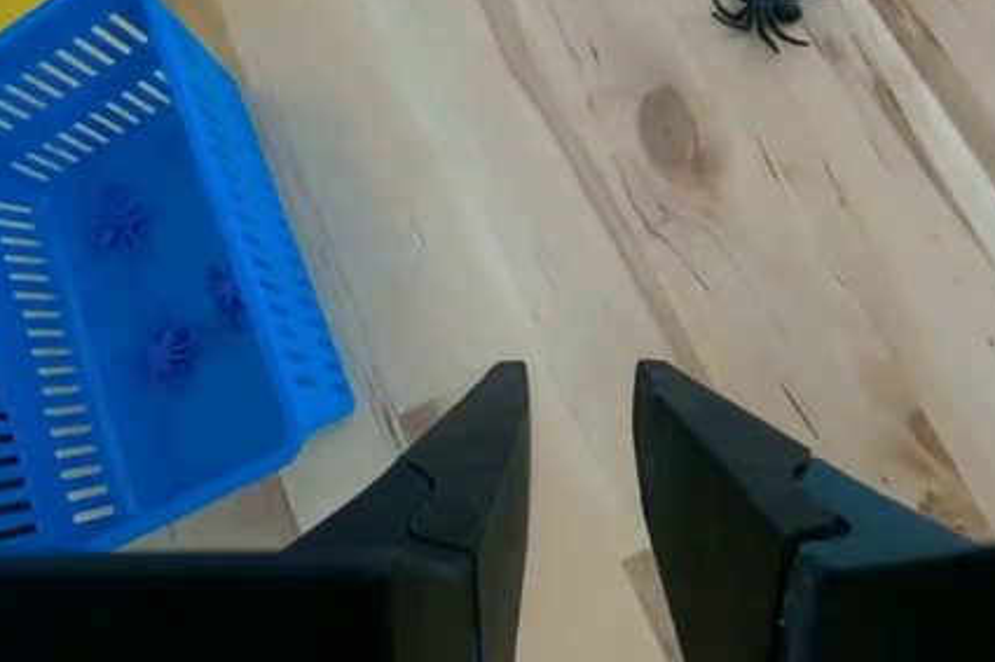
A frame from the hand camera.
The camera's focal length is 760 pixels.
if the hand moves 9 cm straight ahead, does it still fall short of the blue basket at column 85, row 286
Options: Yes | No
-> Yes
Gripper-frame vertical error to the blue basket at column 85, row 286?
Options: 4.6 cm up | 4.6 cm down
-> 4.6 cm down
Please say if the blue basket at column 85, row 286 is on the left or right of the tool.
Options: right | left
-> left
